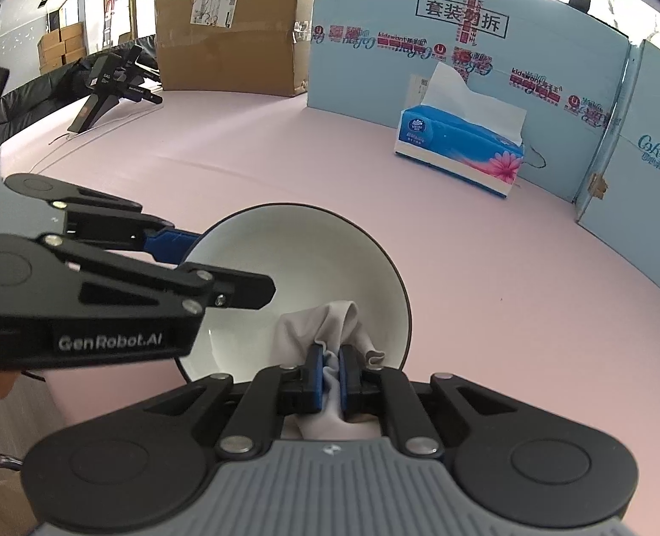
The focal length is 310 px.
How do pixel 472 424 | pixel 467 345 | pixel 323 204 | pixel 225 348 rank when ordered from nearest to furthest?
pixel 472 424, pixel 225 348, pixel 467 345, pixel 323 204

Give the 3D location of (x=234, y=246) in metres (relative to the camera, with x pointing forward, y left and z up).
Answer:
(0.143, 0.044, 0.010)

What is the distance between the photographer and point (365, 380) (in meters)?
0.104

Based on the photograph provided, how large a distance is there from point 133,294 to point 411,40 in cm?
46.9

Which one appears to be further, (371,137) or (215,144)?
(371,137)

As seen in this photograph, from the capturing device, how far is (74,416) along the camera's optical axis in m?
0.133

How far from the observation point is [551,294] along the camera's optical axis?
23.0cm

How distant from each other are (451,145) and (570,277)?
200 millimetres

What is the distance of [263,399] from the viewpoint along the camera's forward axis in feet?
0.252

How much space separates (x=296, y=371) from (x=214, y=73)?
0.716 m

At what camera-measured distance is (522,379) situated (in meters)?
0.173

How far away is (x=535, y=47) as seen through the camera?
269 millimetres

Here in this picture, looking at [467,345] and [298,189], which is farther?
[298,189]

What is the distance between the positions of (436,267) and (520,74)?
0.317 m

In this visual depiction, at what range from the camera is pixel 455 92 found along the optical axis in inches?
13.53

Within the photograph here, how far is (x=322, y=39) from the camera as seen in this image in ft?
1.370

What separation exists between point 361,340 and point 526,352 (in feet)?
0.459

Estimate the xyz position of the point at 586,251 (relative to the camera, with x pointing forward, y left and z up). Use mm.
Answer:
(282, -303, 22)

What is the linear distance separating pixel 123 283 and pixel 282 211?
0.082 m

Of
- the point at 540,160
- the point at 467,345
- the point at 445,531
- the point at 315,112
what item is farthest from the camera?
the point at 315,112

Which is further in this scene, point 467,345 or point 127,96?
point 127,96

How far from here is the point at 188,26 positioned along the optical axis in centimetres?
50.5

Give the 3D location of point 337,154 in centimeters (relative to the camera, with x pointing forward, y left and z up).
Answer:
(37.2, -0.9, 13.9)
